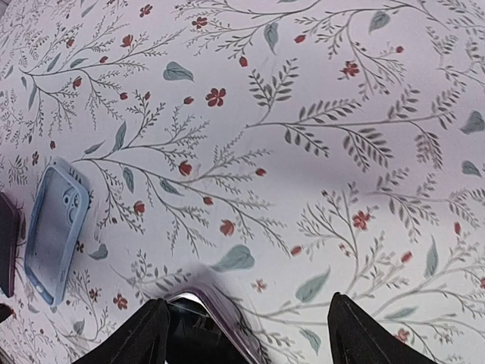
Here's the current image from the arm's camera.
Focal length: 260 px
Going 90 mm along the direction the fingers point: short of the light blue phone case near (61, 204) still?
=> yep
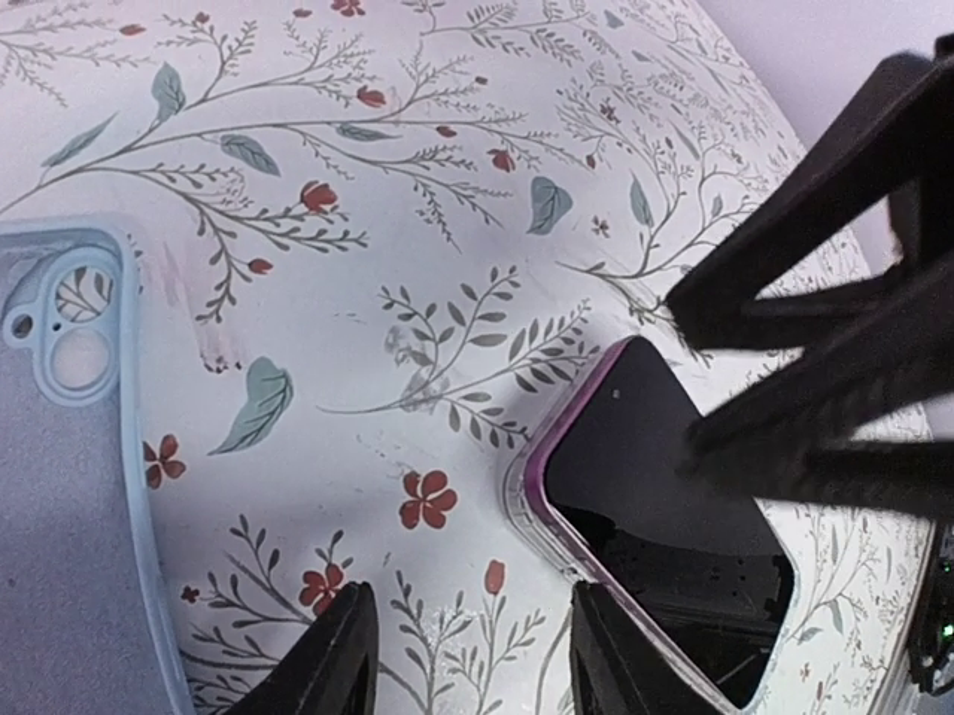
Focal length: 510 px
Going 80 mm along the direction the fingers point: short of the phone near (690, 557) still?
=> nope
